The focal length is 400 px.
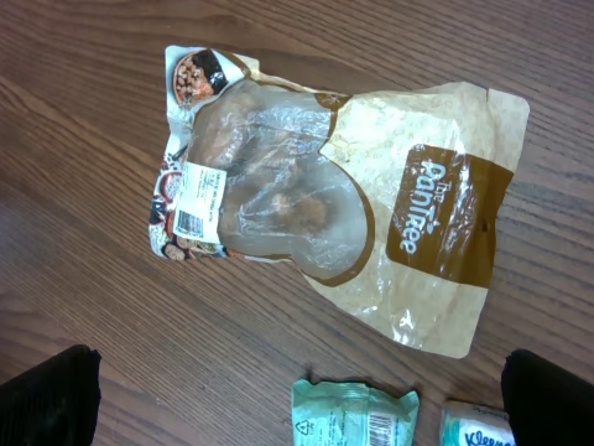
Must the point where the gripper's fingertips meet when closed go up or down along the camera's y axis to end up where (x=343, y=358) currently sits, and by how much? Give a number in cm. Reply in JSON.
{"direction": "down", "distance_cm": 5.6}

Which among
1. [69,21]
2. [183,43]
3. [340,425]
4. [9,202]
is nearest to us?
[340,425]

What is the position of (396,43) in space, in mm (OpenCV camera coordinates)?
(64, -114, 252)

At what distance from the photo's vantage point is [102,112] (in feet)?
1.051

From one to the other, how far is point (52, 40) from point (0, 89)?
0.067 metres

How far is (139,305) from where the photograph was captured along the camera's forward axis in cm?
31.4

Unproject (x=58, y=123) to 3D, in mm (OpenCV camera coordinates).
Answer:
(-195, -82, 333)

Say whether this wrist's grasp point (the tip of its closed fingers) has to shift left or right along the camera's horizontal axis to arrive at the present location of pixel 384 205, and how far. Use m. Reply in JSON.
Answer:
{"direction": "right", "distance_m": 0.047}

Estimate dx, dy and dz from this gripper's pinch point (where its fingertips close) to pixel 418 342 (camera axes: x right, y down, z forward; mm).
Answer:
(67, 34, 134)

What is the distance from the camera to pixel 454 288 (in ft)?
0.725

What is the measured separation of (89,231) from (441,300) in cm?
27.1

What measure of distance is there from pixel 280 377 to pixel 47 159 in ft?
0.849

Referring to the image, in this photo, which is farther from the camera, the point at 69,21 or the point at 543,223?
the point at 69,21

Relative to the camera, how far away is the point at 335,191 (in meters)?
0.236

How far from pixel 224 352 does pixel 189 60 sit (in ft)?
0.659

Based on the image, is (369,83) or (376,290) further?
(369,83)

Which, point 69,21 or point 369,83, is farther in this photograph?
point 69,21

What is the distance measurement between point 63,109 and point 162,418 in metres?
0.258

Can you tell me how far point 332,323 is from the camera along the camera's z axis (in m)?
0.269

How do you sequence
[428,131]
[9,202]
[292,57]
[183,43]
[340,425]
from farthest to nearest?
1. [9,202]
2. [183,43]
3. [292,57]
4. [340,425]
5. [428,131]

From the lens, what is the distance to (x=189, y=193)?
256mm

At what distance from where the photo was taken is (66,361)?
85 mm

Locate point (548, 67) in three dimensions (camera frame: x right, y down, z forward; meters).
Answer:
(0.147, -0.090, 0.226)

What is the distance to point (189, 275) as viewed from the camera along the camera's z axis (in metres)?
0.300

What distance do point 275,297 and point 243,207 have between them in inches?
2.88

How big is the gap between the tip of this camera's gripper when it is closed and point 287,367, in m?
0.196

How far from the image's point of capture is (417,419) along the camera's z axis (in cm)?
25.4
